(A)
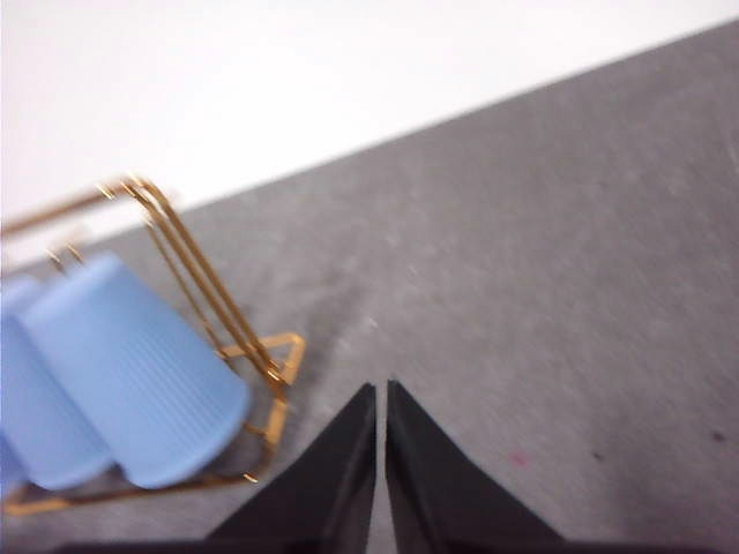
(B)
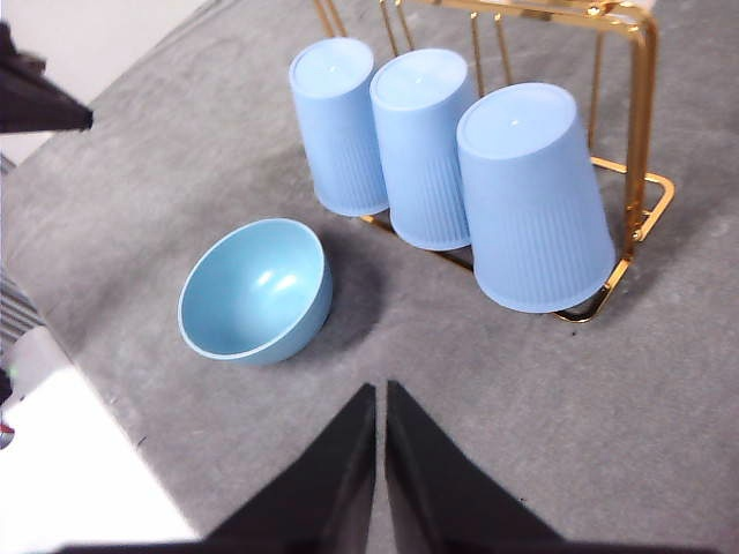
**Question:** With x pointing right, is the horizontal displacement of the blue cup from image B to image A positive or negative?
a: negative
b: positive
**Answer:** a

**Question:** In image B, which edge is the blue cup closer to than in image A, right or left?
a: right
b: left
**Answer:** a

